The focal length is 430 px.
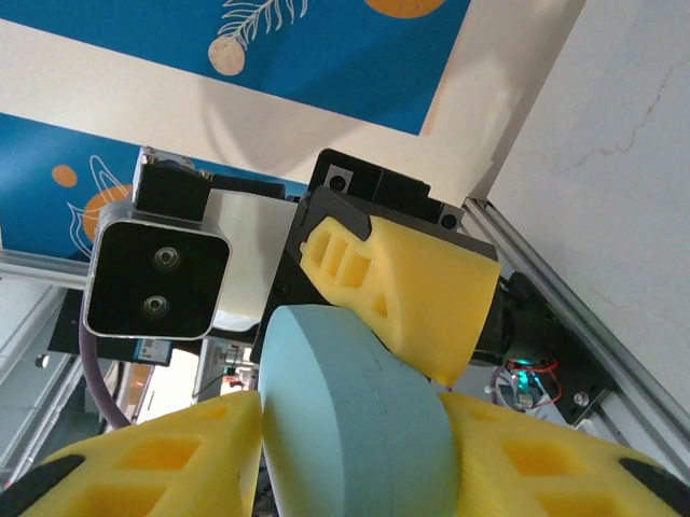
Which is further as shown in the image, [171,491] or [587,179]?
[587,179]

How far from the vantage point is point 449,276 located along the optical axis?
3.68 inches

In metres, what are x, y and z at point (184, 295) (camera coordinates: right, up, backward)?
(-0.054, -0.013, -0.145)

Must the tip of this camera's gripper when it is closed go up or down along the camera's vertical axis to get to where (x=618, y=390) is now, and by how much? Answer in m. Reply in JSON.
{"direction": "down", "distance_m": 0.093}

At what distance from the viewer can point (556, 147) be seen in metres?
0.546

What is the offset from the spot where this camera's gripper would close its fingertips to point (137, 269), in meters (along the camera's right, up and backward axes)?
(-0.067, 0.030, -0.041)

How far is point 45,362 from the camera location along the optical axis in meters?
4.359

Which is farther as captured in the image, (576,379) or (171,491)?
(576,379)

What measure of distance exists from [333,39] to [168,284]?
1.799 feet

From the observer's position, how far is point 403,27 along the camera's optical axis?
0.589 meters

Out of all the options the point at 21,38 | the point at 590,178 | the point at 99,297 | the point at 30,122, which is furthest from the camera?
the point at 30,122

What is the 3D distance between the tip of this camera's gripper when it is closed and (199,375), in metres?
0.875

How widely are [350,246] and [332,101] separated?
578 mm

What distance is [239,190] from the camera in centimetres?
16.7

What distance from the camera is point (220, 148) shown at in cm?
65.3

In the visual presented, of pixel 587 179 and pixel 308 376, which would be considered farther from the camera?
pixel 587 179

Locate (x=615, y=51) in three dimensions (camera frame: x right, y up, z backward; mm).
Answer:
(314, 239, -483)

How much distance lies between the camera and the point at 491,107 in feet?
2.180

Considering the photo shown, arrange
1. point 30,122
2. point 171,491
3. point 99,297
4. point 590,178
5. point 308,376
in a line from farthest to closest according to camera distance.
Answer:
point 30,122 → point 590,178 → point 99,297 → point 308,376 → point 171,491

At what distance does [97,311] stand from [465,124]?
2.127 feet

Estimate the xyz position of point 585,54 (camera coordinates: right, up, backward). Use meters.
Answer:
(0.305, 0.257, -0.527)

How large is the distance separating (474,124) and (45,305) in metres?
4.791

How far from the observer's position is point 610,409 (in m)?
0.405

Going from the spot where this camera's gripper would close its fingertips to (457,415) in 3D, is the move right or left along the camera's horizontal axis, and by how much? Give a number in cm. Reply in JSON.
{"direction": "right", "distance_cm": 2.0}

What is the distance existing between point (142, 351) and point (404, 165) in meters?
0.634

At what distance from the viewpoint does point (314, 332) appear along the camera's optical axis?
0.083 meters

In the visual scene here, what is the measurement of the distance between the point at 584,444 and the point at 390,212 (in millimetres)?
73
